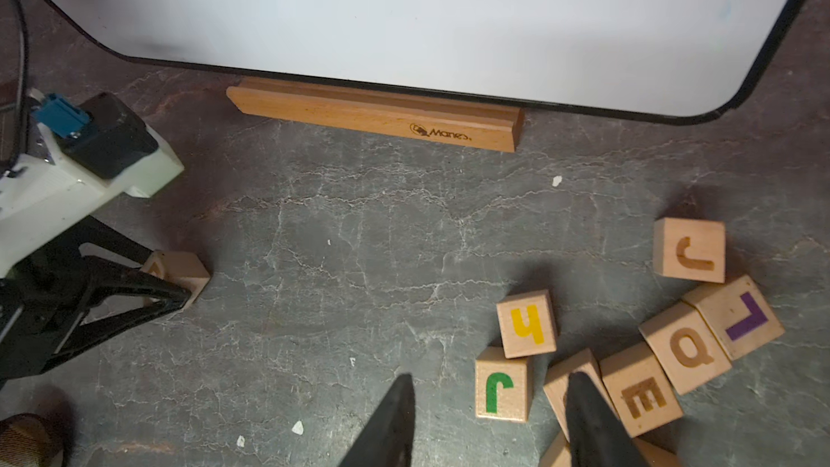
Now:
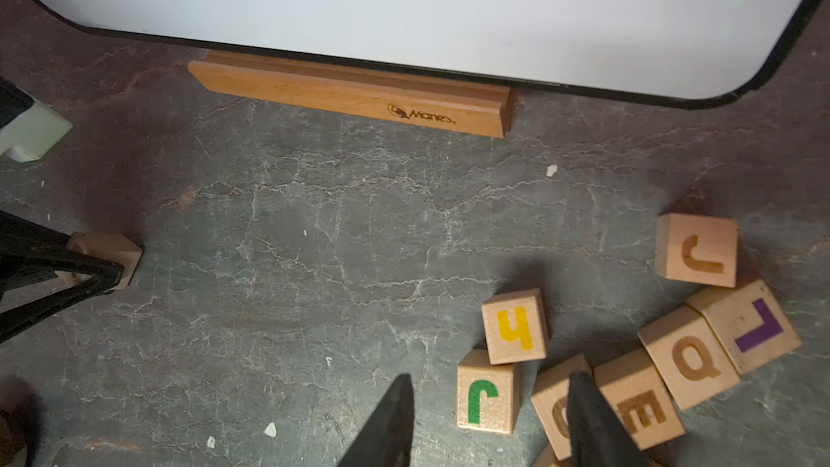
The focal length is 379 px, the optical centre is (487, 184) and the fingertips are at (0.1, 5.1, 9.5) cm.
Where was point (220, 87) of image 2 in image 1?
[253, 110]
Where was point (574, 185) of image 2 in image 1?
[578, 194]
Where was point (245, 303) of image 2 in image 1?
[272, 309]
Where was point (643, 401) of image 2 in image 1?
[645, 387]
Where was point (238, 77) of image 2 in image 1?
[272, 101]
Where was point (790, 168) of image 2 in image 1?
[772, 176]
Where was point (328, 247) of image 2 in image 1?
[351, 255]
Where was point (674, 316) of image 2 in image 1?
[671, 311]
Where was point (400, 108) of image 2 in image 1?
[421, 127]
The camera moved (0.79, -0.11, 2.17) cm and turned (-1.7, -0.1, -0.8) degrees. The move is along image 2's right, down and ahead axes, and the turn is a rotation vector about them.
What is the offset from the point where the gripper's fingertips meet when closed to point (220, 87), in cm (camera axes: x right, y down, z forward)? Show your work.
Match in image 1: (253, 110)
Lens distortion: small
With the camera's turn undone = (253, 110) rotated by (1.7, 0.1, 0.8) degrees = (254, 95)
Parallax in x = 254 - 220 = 34 px
Pixels from centre = 254 - 487 = -233 px
Depth = (focal length * move right - pixels from centre * move ahead) / parallax = (379 * 0.79 - (-233) * 2.17) / 34 = (299.41 - (-505.61)) / 34 = 805.02 / 34 = 23.7 cm
Right of the camera ~ -16.7 cm
Down from the camera ~ -5.6 cm
Offset = (right, down, depth) - fingertips = (-16.7, -5.6, 23.7) - (0.1, 5.1, 9.5) = (-16.8, -10.7, 14.2) cm
If I closed now, would that point be between the fingertips? no
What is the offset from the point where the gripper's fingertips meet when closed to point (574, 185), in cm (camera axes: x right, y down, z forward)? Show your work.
Match in image 1: (578, 194)
Lens distortion: small
With the camera's turn undone = (578, 194) rotated by (1.7, 0.1, 0.8) degrees = (579, 184)
Parallax in x = 579 - 574 = 5 px, too small to triangulate
Depth ~ 22.2 cm
Right of the camera = (x - centre x) * depth / focal length = (574 - 487) * 22.2 / 379 = 5.1 cm
Down from the camera = (y - centre y) * depth / focal length = (185 - 184) * 22.2 / 379 = 0.1 cm
Offset = (right, down, depth) - fingertips = (5.1, 0.1, 22.2) - (0.1, 5.1, 9.5) = (5.0, -5.0, 12.7) cm
If I closed now, would that point be between the fingertips? no
